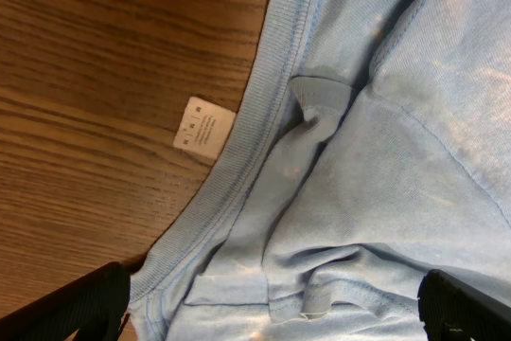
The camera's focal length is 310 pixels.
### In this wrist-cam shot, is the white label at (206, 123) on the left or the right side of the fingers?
left

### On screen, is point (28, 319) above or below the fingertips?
below

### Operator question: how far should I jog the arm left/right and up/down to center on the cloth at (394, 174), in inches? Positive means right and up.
(2.2, 0.3)

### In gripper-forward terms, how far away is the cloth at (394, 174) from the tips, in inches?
2.3

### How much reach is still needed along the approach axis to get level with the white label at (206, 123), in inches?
2.8

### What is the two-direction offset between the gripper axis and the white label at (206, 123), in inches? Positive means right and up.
(-1.3, 1.1)

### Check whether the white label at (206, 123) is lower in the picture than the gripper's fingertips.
no

